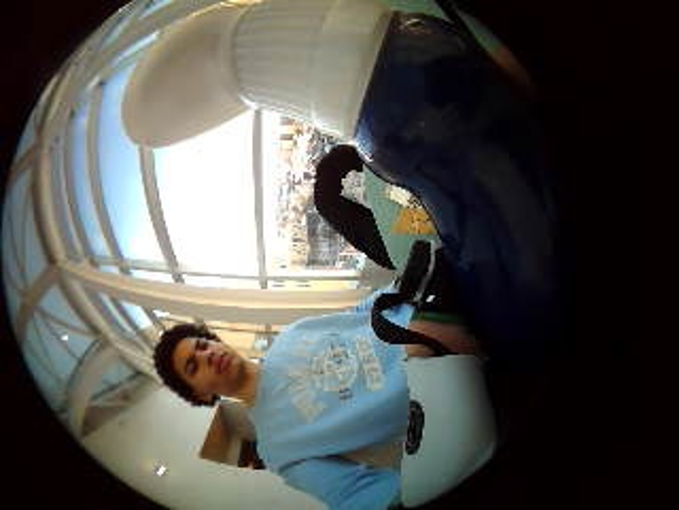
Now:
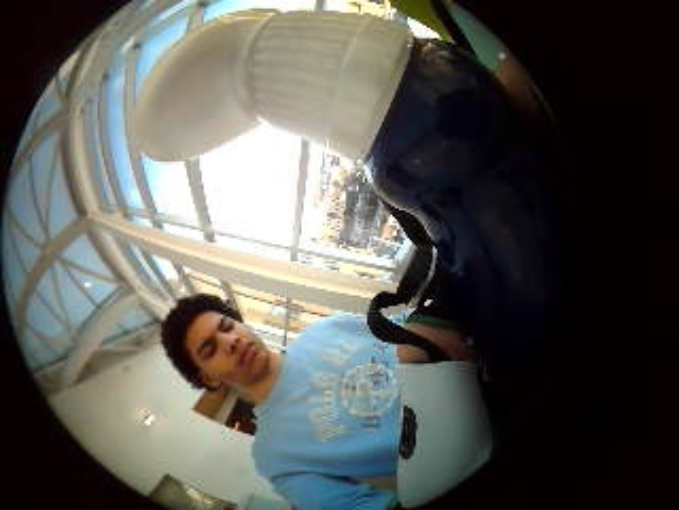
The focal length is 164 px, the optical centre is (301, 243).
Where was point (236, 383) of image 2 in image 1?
[222, 393]
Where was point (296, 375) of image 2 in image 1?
[272, 373]
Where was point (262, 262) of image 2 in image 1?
[232, 294]
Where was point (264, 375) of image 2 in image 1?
[243, 379]
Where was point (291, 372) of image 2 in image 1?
[269, 372]
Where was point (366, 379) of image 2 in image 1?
[330, 361]
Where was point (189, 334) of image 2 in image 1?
[175, 358]
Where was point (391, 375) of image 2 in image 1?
[349, 352]
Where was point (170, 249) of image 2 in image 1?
[141, 293]
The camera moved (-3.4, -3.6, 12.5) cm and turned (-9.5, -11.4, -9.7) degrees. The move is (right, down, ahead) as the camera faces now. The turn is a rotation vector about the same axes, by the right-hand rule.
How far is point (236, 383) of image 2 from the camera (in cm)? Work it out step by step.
Same point in image 1: (222, 393)
Lens distortion: too large to triangulate
Estimated depth ≈ 32.5 cm
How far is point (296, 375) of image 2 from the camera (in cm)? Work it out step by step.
Same point in image 1: (272, 373)
Lens distortion: too large to triangulate
Estimated depth ≈ 34.1 cm
